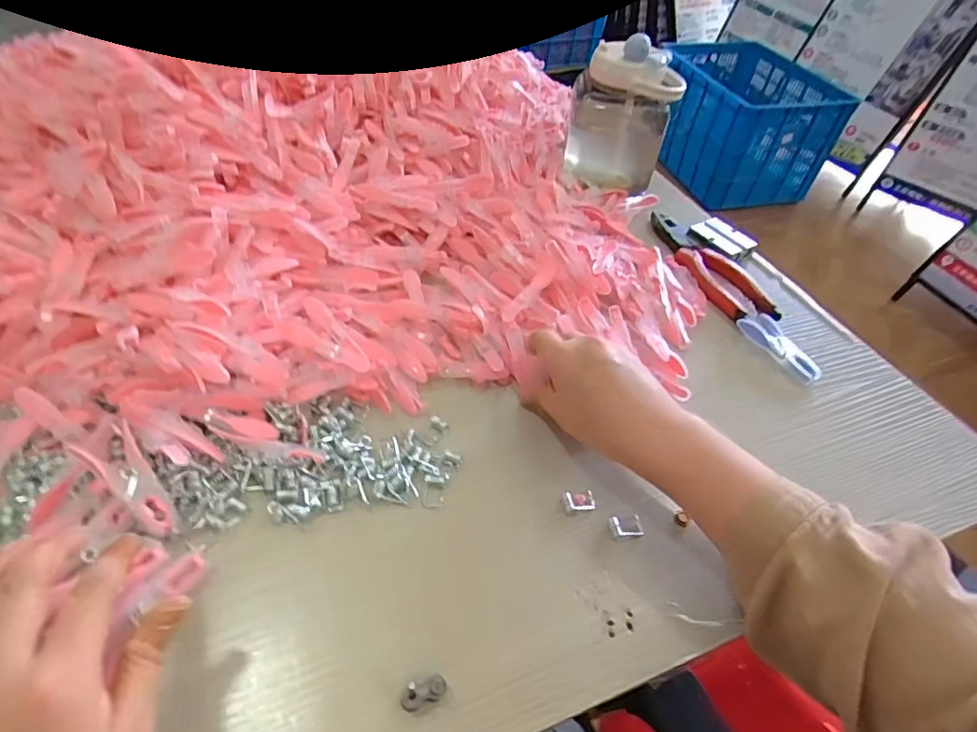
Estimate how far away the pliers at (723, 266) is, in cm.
57.1
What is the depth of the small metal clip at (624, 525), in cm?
35.4
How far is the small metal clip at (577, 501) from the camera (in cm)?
36.5
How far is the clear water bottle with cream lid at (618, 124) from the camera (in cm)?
64.7
